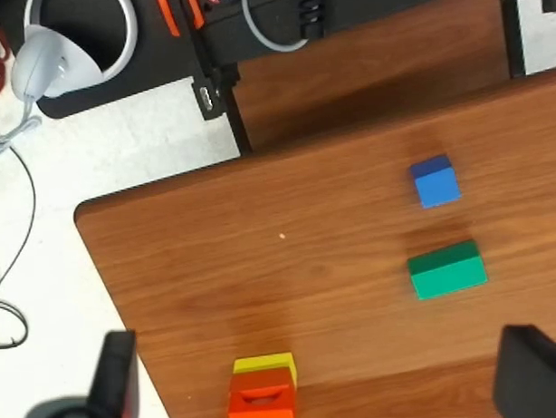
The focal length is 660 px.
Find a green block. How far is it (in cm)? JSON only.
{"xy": [449, 273], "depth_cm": 59.0}
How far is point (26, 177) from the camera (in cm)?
151.0
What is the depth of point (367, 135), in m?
0.57
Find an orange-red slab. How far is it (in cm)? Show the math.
Location: (254, 379)
Endpoints: (229, 404), (295, 400)
Size in the image = sqrt((295 - 229)**2 + (404 - 400)**2) = 66 px
Actual size ~ 6.7 cm
Distance = focal length * actual size / size in the image = 660 * 6.7 / 66 = 67.0 cm
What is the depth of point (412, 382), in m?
0.70
